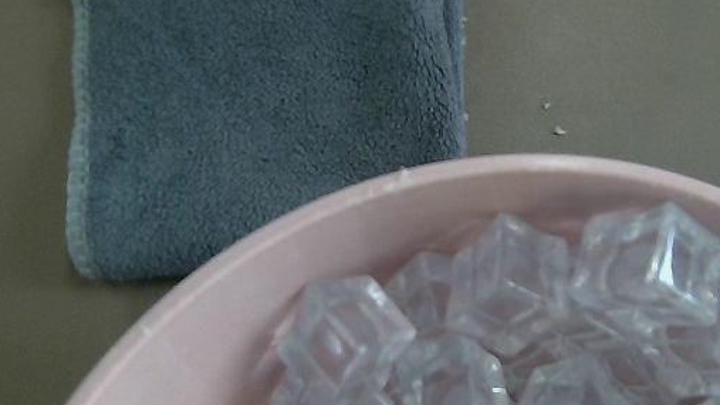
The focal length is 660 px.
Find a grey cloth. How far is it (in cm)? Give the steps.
Location: (262, 85)
Opposite edges: (74, 104), (462, 61)
Apparent size = sqrt((462 - 74)^2 + (104 - 61)^2) = 390 px
True size: about 12.8 cm
Depth = focal length * true size / apparent size = 660 * 12.8 / 390 = 21.7 cm
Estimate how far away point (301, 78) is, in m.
0.219
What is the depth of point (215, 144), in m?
0.211
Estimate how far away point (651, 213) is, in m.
0.142
